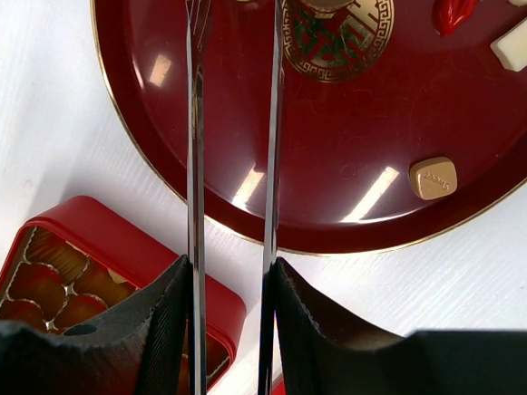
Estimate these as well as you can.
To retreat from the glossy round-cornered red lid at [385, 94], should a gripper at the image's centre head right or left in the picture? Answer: left
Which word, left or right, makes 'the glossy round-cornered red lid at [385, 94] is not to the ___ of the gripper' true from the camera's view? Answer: left
